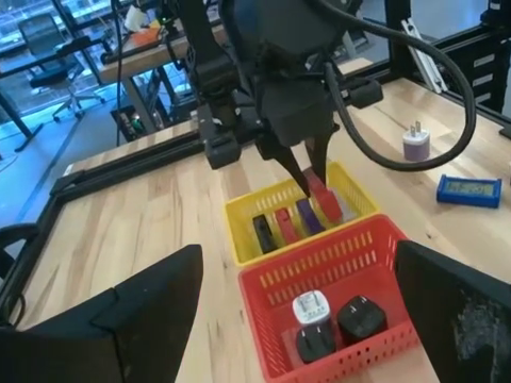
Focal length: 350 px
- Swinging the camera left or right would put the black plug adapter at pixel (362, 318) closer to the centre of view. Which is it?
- Right.
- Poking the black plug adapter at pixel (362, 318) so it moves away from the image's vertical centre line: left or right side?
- Left.
